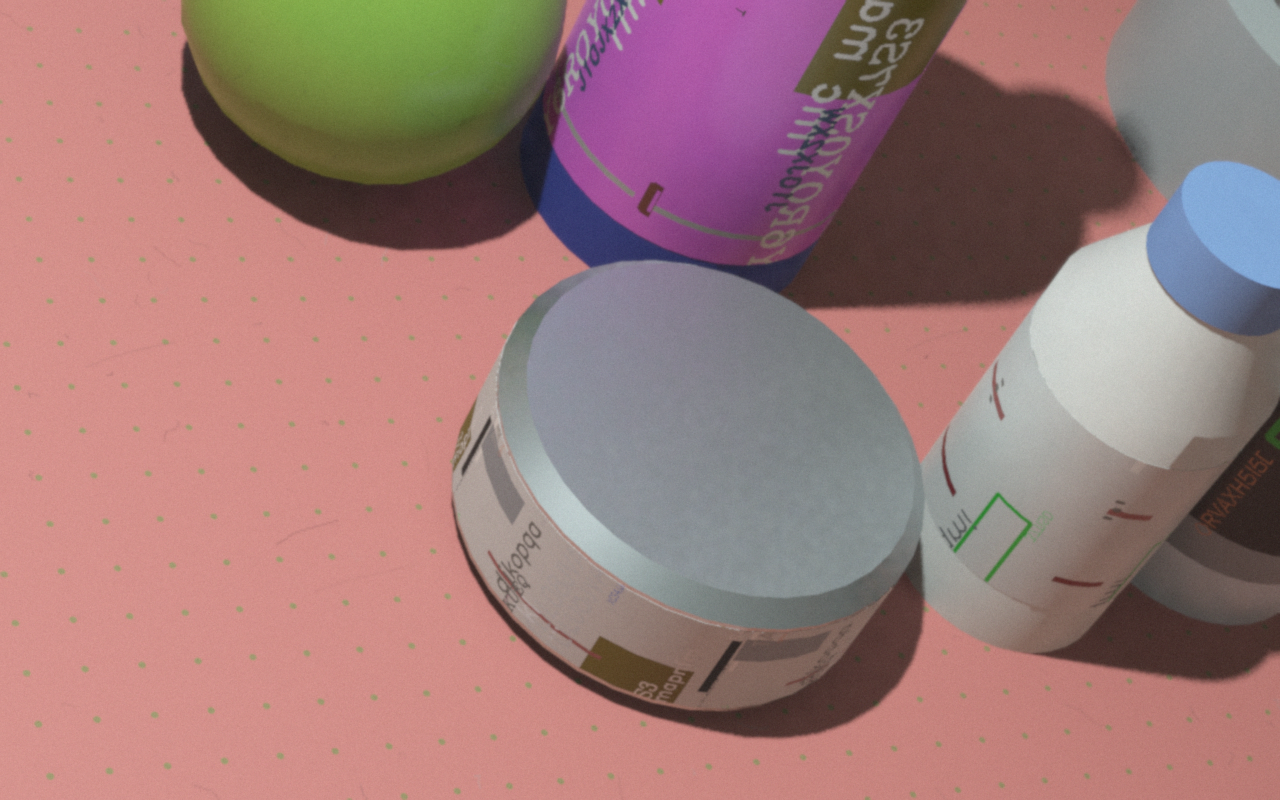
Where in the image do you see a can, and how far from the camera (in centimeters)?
(686, 485), 51.6 centimeters

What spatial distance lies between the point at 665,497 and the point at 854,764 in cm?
6.6

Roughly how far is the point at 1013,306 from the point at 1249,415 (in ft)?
0.384

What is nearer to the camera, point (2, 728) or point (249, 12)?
point (2, 728)

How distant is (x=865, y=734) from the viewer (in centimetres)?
54.2

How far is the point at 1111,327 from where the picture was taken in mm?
518

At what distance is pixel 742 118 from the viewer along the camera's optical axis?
555mm

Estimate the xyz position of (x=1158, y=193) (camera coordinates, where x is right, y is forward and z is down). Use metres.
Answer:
(0.122, 0.679, -0.049)

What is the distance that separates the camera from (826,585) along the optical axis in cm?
51.3

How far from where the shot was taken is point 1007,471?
0.542m

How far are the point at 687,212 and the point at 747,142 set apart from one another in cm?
2.3

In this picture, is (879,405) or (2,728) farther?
(879,405)

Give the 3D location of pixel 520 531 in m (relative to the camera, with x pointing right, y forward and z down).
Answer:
(-0.021, 0.512, 0.023)

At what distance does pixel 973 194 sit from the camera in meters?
0.653

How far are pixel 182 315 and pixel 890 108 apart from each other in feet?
0.471

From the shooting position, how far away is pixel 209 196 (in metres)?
0.566

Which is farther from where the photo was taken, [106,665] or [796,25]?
[796,25]

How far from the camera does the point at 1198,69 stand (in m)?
0.662
